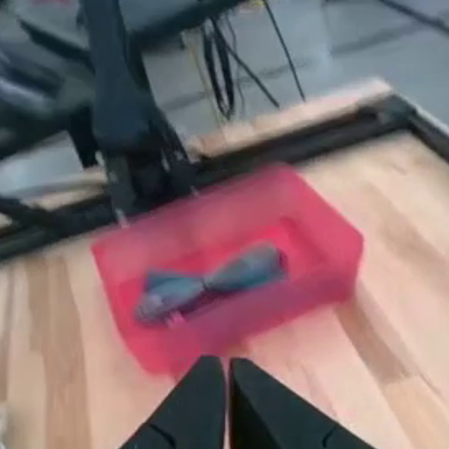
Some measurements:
**How wide is the red tray near (263, 209) from the gripper's point of view? Tell me briefly.**
Width-wise, the red tray near (263, 209) comes in at 270 mm.

